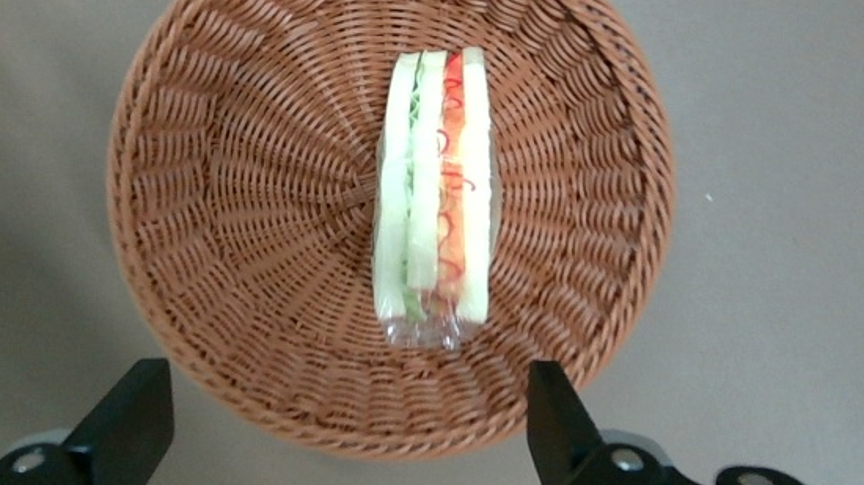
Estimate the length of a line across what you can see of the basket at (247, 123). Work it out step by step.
Physical size ~ 29.0 cm
Opposite edges: (109, 181), (671, 181)
Size in the image = 671 - 109 = 562 px
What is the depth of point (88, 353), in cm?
38.8
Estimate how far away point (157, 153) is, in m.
0.328
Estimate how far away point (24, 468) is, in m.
0.101
